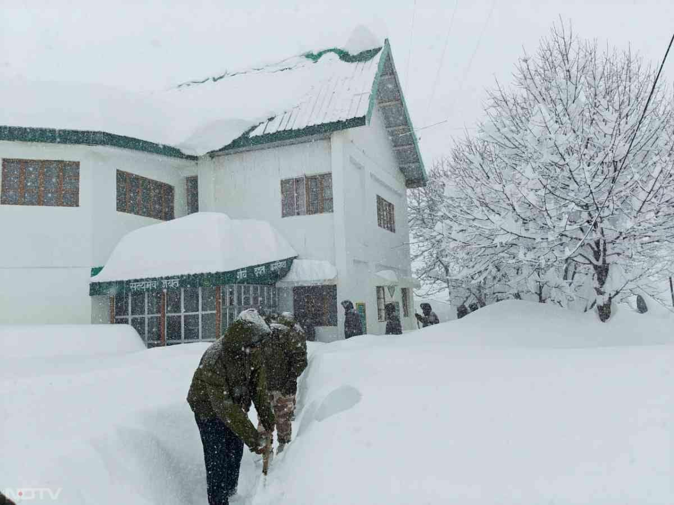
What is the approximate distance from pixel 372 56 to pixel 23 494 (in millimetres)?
13353

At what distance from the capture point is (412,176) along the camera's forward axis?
18797 mm

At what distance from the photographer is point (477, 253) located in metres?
8.77

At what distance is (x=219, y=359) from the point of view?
353cm

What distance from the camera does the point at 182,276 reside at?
31.4 feet

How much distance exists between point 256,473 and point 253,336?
1.72 metres

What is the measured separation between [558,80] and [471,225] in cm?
293

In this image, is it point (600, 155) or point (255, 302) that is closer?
point (600, 155)

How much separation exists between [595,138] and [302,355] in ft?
19.2

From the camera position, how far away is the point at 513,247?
805 centimetres

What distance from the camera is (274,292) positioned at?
1237cm

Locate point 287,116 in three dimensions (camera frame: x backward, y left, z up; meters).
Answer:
(-12.30, 1.29, 3.57)

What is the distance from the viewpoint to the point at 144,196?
1216 centimetres

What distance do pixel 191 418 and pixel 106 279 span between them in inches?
269

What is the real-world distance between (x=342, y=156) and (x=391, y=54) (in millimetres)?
4379

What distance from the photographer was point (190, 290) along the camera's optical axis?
35.7 feet

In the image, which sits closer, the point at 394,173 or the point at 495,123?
the point at 495,123

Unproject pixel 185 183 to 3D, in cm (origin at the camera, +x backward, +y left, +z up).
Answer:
(-1348, 436, 199)

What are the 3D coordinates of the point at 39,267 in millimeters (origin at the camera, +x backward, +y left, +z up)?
(-10305, 6542, -339)

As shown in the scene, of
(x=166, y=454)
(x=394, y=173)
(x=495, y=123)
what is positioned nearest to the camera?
(x=166, y=454)

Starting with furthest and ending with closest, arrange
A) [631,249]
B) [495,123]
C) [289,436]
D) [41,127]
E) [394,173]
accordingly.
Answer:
[394,173] → [41,127] → [495,123] → [631,249] → [289,436]

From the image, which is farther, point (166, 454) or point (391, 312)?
point (391, 312)

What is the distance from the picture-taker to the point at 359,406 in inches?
148
